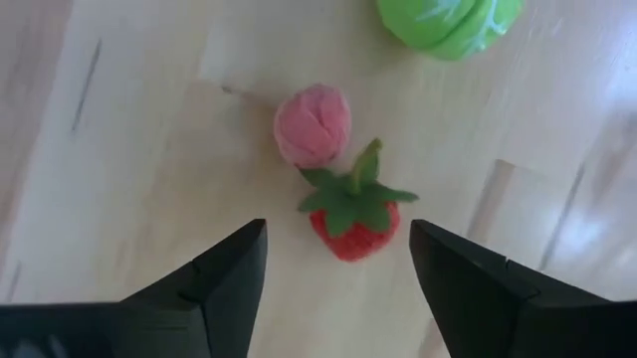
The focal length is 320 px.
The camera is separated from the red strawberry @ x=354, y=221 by 117 millimeters.
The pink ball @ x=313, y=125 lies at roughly 106 millimeters from the camera.
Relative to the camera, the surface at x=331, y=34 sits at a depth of 126 millimeters.
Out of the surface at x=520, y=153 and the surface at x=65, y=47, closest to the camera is the surface at x=65, y=47.
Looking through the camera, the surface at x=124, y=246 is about 128 millimeters away.
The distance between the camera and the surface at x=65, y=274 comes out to 127 millimeters.
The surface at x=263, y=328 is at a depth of 141 millimeters.
